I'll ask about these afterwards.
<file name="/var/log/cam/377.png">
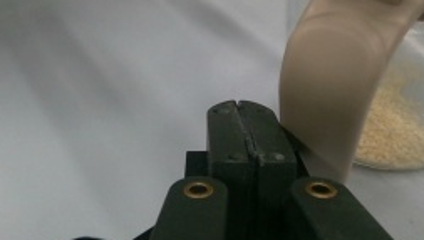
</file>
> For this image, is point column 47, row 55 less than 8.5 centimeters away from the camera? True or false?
False.
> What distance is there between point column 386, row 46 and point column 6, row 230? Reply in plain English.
Close to 16.1 centimeters.
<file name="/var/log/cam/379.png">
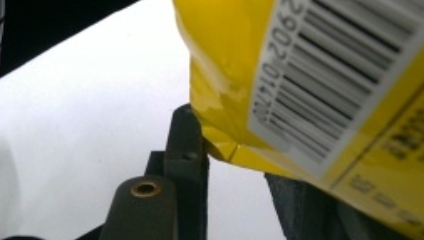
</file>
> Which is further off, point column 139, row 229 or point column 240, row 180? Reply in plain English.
I think point column 240, row 180.
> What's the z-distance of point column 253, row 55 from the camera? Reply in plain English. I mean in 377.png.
It's about 18.0 centimeters away.
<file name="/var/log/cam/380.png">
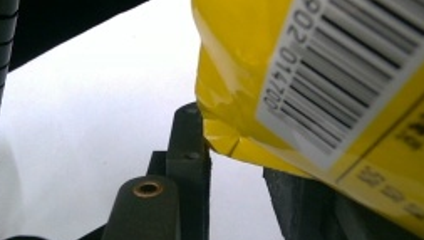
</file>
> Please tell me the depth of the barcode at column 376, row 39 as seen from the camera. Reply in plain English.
It's roughly 4.7 centimeters from the lens.
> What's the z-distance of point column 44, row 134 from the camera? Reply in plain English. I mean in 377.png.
Approximately 18.0 centimeters.
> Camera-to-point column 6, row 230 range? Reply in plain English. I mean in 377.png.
About 15.6 centimeters from the camera.
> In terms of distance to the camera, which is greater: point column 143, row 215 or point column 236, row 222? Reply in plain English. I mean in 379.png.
Point column 236, row 222.
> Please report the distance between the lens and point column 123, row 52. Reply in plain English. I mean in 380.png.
Its depth is about 36.0 centimeters.
